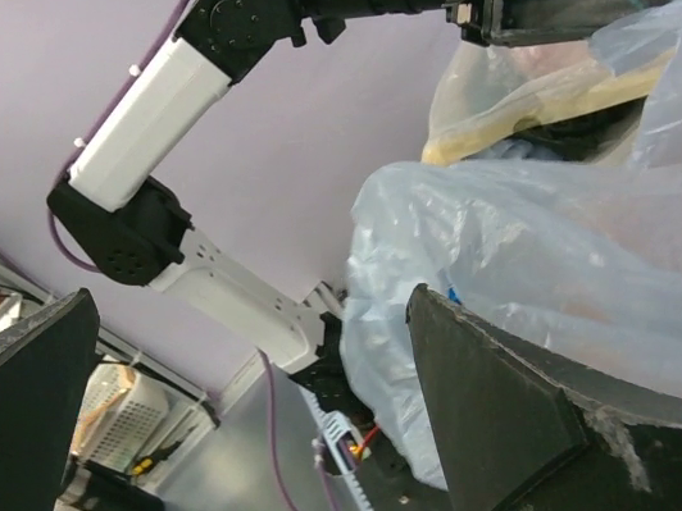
The depth at the spot at pixel column 103, row 269 is 498 mm.
Measured from the camera, the farther of the spot at pixel column 127, row 461 and the spot at pixel column 464, row 460 is the spot at pixel column 127, row 461.
Measured in 3D, the distance from the spot at pixel column 464, row 460 to the spot at pixel column 414, row 39 is 854 mm.
Between the spot at pixel column 314, row 407 and the spot at pixel column 481, row 370, the nearer to the camera turns out to be the spot at pixel column 481, row 370.
Of the spot at pixel column 414, row 39 and the spot at pixel column 169, row 48, the one in front from the camera's view is the spot at pixel column 169, row 48.
